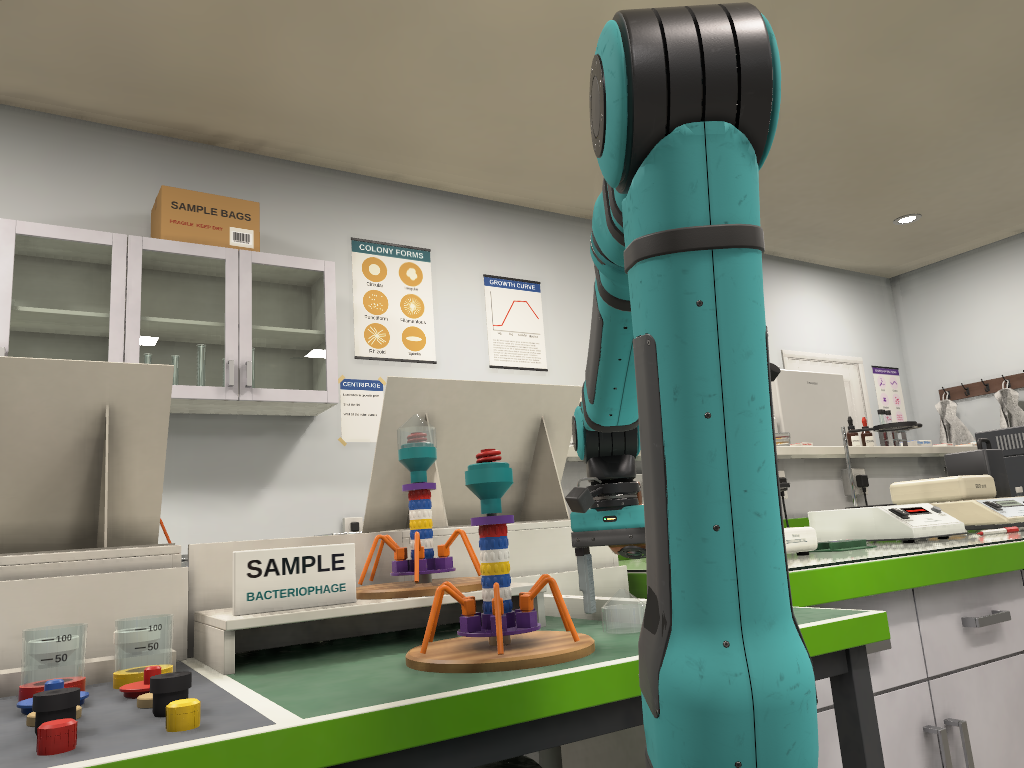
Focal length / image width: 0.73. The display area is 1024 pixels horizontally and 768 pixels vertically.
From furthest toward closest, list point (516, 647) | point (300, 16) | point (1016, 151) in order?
point (1016, 151) → point (300, 16) → point (516, 647)

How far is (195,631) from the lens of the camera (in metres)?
1.003

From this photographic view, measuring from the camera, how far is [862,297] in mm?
5831

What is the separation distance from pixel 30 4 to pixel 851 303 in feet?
17.507

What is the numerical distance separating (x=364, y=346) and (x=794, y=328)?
321.5 cm

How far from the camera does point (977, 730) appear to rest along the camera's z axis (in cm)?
140.0

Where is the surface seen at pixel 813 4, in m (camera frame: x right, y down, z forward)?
(1.102, -1.388, 2.750)

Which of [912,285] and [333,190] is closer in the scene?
[333,190]

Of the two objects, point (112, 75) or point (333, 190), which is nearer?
point (112, 75)

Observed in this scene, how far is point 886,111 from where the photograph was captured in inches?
138.90

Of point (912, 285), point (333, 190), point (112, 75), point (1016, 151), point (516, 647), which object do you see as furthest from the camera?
point (912, 285)

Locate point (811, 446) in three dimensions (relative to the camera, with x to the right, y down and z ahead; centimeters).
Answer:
(88.5, 18.5, 222.3)

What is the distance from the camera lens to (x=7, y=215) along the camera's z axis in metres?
2.912

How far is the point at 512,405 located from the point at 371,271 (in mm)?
2402

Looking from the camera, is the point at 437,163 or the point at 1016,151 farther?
the point at 1016,151

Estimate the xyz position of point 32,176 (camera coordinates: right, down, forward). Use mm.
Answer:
(-1903, -824, 2985)

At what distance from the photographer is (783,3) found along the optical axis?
273.3 cm

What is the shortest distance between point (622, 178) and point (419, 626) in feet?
2.805

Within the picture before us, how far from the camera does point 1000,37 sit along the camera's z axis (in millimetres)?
3028

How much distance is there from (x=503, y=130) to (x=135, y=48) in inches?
59.48

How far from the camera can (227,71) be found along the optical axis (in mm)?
2885

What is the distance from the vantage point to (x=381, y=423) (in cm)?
132.2

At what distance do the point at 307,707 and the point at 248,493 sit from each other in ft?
8.870
